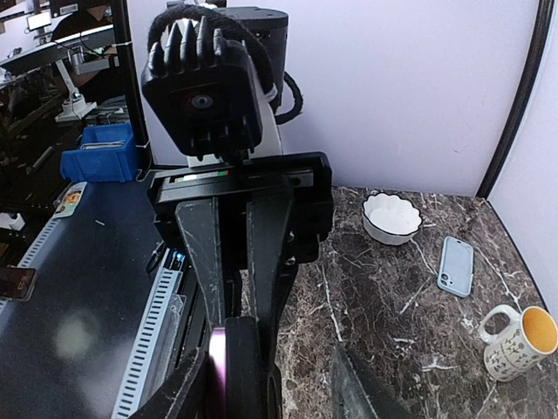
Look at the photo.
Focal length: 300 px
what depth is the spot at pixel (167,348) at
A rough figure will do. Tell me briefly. Its depth is about 42 cm.
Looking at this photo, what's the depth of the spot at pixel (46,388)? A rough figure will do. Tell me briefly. Approximately 33 cm.
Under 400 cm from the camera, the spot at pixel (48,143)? Yes
